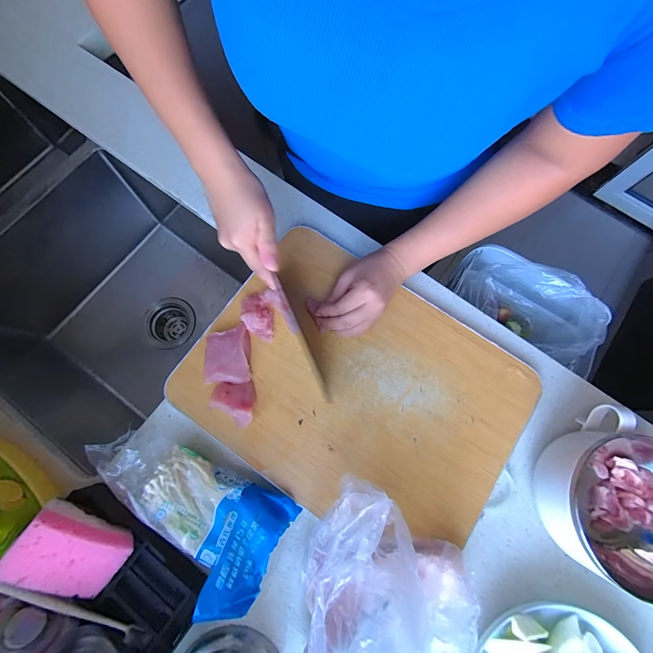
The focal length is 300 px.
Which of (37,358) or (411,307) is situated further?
(37,358)

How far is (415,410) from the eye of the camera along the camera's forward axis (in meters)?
0.38

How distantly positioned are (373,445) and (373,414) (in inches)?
1.42

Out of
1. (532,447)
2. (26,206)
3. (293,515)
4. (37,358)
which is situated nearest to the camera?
(293,515)

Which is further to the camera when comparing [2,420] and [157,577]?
[2,420]

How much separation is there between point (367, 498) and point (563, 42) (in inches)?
12.77

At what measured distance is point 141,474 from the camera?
342 mm

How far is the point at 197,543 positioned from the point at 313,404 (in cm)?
18.4

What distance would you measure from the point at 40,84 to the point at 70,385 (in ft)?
1.80

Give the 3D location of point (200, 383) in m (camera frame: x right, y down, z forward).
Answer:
(-0.158, 0.071, 0.383)

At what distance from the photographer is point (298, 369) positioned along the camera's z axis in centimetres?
38.8

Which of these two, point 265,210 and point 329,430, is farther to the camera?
point 329,430

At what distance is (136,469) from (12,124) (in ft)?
3.13

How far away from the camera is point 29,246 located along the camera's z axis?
50.2 cm

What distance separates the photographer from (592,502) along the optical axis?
0.34 m

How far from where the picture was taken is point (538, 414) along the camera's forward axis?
391 mm

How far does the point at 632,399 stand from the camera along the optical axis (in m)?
0.95

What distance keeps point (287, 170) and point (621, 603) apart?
0.71 m

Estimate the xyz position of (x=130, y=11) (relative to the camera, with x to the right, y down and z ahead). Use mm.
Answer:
(-158, -254, 245)

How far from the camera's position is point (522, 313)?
0.59 meters

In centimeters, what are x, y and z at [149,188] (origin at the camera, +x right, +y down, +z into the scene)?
(-36.4, -28.4, 62.8)

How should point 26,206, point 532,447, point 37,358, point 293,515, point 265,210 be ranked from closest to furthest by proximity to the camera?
point 265,210 < point 293,515 < point 532,447 < point 26,206 < point 37,358

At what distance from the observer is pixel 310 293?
1.343 feet
